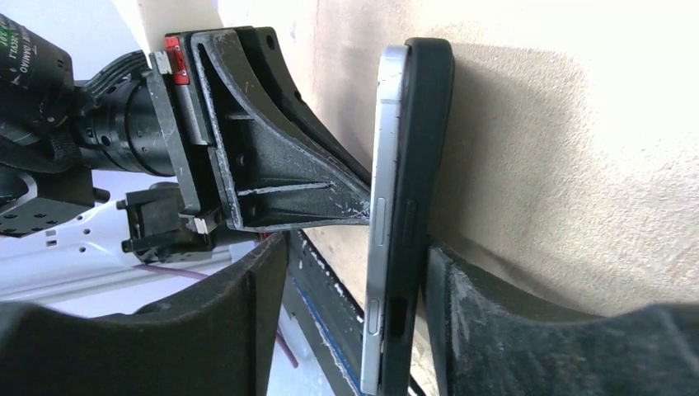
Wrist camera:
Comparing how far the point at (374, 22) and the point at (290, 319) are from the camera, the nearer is the point at (374, 22).
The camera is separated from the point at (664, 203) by 9.4 cm.
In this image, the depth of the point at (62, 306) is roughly 66.3 cm.
